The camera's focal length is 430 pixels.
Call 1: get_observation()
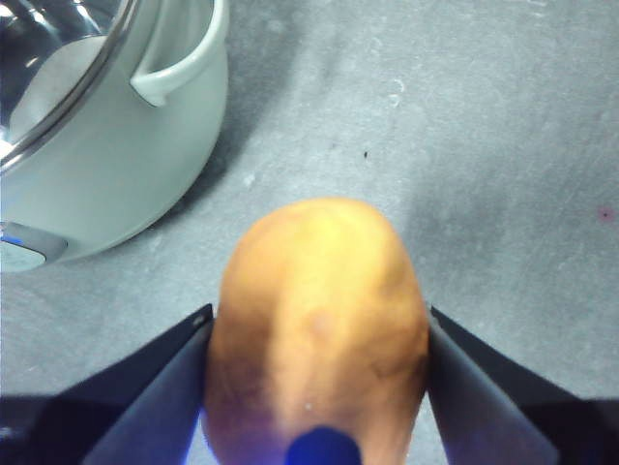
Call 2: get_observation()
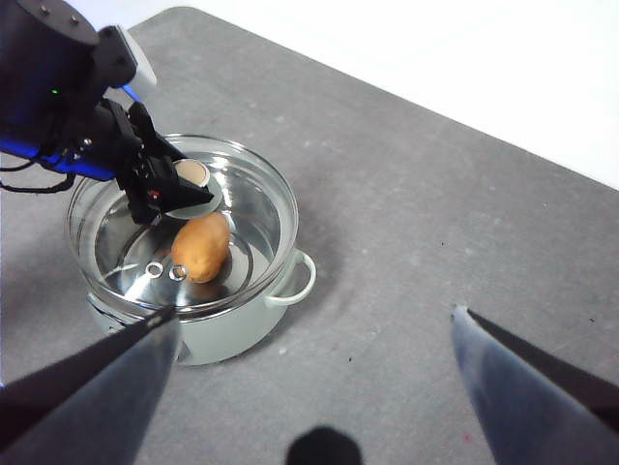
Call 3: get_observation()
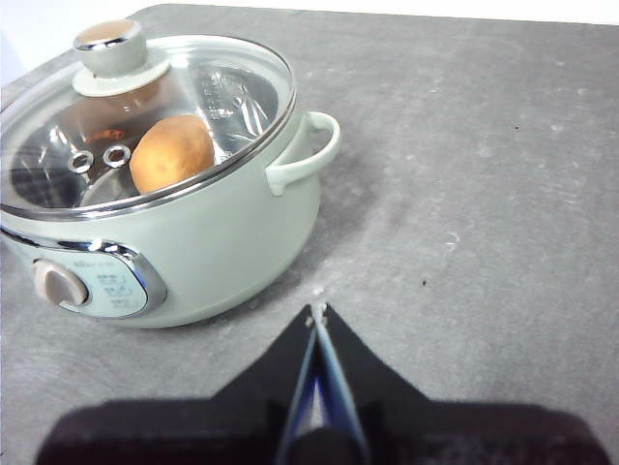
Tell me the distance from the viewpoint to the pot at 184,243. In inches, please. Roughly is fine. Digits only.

11

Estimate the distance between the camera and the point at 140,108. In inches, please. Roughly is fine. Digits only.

14

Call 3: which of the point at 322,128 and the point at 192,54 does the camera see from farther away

point at 192,54

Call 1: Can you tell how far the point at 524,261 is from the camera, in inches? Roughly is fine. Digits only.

11

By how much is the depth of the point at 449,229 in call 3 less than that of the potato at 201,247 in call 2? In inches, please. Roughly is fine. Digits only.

5

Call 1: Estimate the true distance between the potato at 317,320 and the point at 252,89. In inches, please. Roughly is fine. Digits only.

11

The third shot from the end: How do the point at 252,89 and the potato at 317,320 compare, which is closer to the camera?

potato at 317,320

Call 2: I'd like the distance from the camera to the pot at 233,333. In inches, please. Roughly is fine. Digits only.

18

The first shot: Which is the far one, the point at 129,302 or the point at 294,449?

point at 129,302

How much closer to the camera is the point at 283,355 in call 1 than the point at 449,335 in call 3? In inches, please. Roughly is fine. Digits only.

9

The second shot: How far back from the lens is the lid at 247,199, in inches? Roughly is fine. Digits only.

22

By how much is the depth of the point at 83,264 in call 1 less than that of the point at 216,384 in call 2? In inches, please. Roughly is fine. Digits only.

8

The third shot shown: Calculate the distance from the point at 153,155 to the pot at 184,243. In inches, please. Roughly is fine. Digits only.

4

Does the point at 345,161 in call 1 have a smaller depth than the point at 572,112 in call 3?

Yes

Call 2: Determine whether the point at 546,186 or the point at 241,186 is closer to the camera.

point at 241,186

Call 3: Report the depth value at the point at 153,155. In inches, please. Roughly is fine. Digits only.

14

